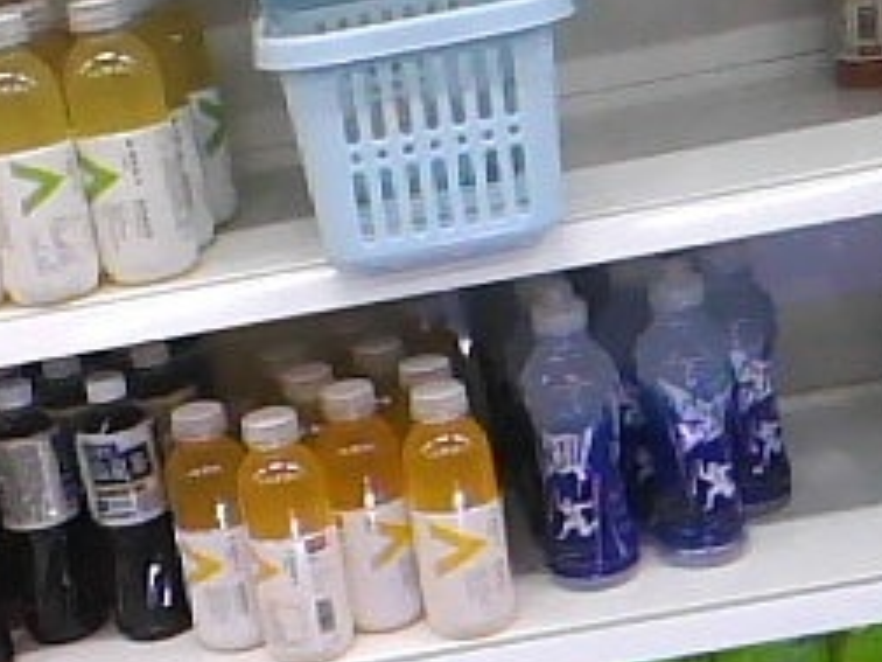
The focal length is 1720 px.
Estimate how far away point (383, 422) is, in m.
1.258
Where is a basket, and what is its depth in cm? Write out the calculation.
Pixel: (414, 54)
Edge pixels: (293, 113), (556, 69)
Apparent span = sqrt((556 - 293)^2 + (113 - 69)^2) = 267 px
Actual span ≈ 16.1 cm
Depth = focal length * actual span / apparent span = 1720 * 16.1 / 267 = 103.7 cm
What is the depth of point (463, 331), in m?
1.353
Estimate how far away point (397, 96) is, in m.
1.043
